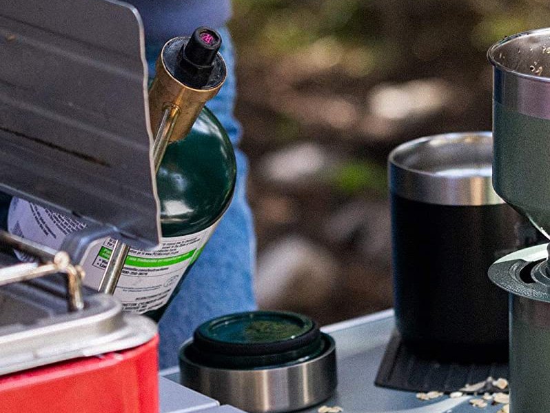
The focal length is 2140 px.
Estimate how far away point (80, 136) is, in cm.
88.2
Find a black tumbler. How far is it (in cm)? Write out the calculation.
Pixel: (452, 247)
Endpoints: (444, 136), (458, 361)
Size in pixels = √((458 − 444)² + (361 − 136)²) = 225 px
Physical size ≈ 11.9 cm
Depth = focal length × physical size ÷ size in pixels = 2140 × 11.9 ÷ 225 = 113.2 cm
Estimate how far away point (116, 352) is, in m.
0.826
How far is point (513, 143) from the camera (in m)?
0.964
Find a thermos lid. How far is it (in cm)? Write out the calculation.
Pixel: (260, 361)
Endpoints: (180, 357), (335, 365)
Size in pixels = √((335 − 180)² + (365 − 357)²) = 155 px
Physical size ≈ 7.8 cm
Depth = focal length × physical size ÷ size in pixels = 2140 × 7.8 ÷ 155 = 107.7 cm
